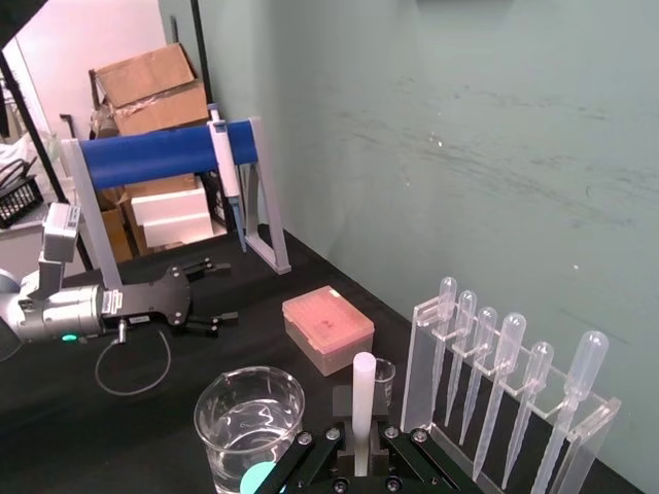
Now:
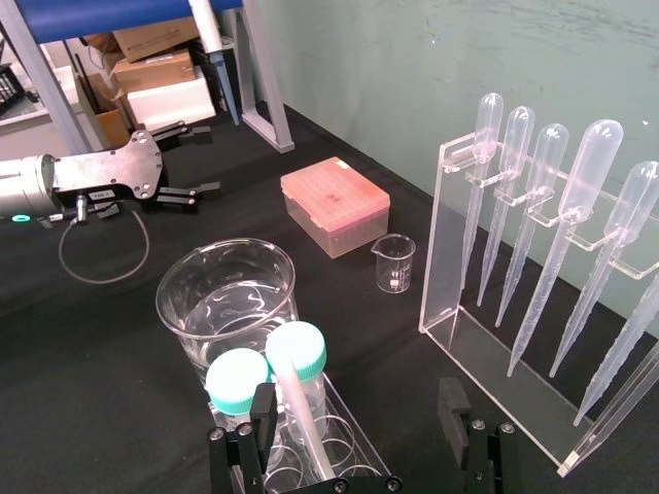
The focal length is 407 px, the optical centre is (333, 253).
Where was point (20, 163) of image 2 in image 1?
[78, 292]
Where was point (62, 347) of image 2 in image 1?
[84, 455]
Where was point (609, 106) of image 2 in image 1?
[547, 250]
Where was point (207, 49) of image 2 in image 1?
[227, 194]
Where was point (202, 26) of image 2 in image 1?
[225, 177]
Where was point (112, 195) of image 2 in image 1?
[148, 319]
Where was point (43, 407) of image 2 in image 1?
out of view
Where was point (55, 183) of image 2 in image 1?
[103, 309]
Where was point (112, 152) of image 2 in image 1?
[151, 284]
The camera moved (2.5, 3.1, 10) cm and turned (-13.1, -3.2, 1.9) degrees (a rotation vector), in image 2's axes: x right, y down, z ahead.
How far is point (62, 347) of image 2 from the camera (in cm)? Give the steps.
Match in image 1: (84, 455)
Lens distortion: small
With the camera's turn undone = (84, 455) rotated by (13.1, 3.2, -1.9) degrees = (137, 352)
Disparity in x = 137 − 62 = 75 px
Pixels from centre = 137 − 333 = -196 px
Depth = (focal length × move right − pixels from centre × move ahead) ÷ disparity = (407 × 2.5 − (-196) × 10) ÷ 75 = (1017.5 − (-1960)) ÷ 75 = 2977.5 ÷ 75 = 39.7 cm
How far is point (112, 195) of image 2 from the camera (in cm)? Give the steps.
Match in image 1: (148, 319)
Lens distortion: small
With the camera's turn undone = (148, 319) rotated by (13.1, 3.2, -1.9) degrees = (178, 230)
Disparity in x = 178 − 112 = 66 px
Pixels from centre = 178 − 333 = -155 px
Depth = (focal length × move right − pixels from centre × move ahead) ÷ disparity = (407 × 2.5 − (-155) × 10) ÷ 66 = (1017.5 − (-1550)) ÷ 66 = 2567.5 ÷ 66 = 38.9 cm
